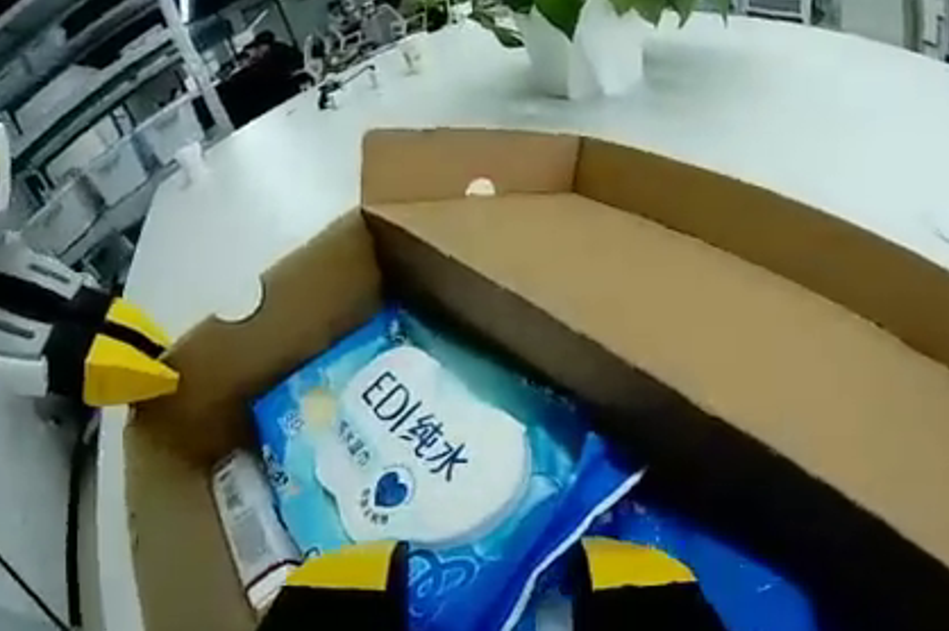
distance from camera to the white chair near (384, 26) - 5083 mm
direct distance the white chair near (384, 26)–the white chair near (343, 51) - 609 mm
